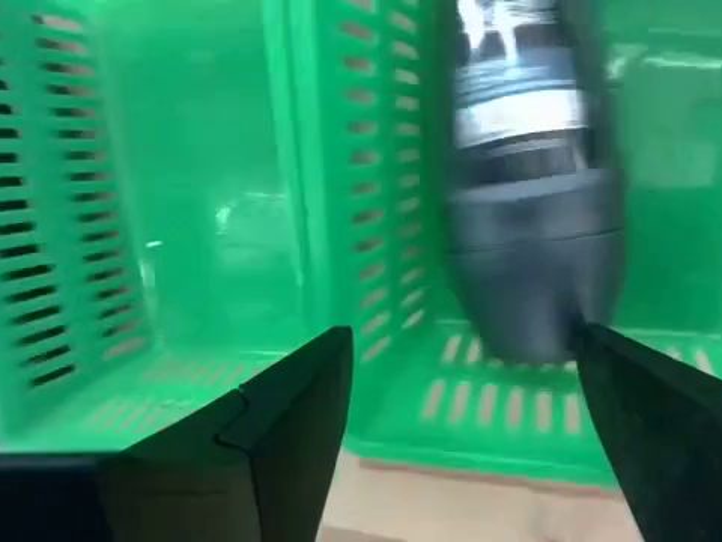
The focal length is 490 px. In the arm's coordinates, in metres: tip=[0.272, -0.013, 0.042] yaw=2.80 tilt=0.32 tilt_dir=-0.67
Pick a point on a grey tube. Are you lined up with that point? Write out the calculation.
Grey tube: pixel (530, 181)
Spot straight below the gripper: (487, 332)
Offset right in the image ~ 0.009 m
Offset up in the image ~ 0.037 m
Image right, in the arm's axes = (cos(yaw), sin(yaw)) = (cos(2.80), sin(2.80)) = (-0.942, 0.335)
Image up, in the arm's axes = (-sin(yaw), cos(yaw)) = (-0.335, -0.942)
Move = offset right * image right + offset up * image up = 0.009 * (-0.942, 0.335) + 0.037 * (-0.335, -0.942) = (-0.021, -0.032) m
New position = tip + move = (0.272, -0.013) + (-0.021, -0.032) = (0.251, -0.045) m
Distance to move = sqrt((-0.021)**2 + (-0.032)**2) = 0.038 m
Lined up (within 0.02 m)? 0.038 >= 0.02, so no
